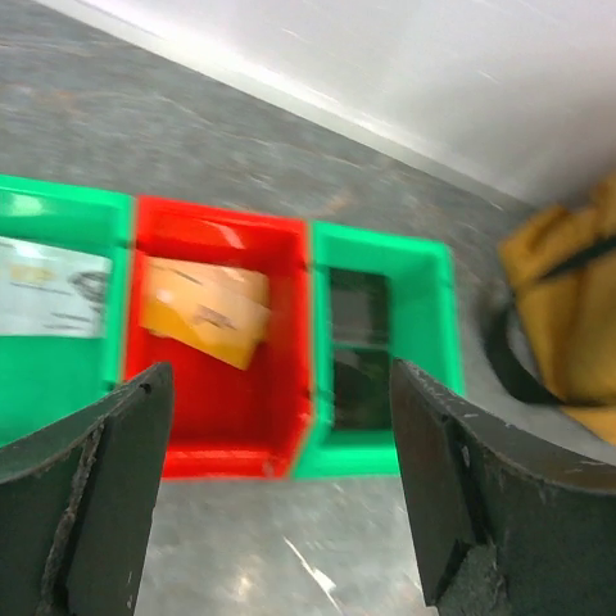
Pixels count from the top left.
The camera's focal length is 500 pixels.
When swapping the pale grey card at [30, 285] and the tan card at [205, 311], which object travels toward the left of the frame: the pale grey card at [30, 285] or the tan card at [205, 311]? Format: JSON
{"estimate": "the tan card"}
If the pale grey card at [30, 285] started tipping sideways toward the tan card at [205, 311], which side of the pale grey card at [30, 285], left or right as the camera sees it, would need a brace? Format: JSON
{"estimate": "right"}
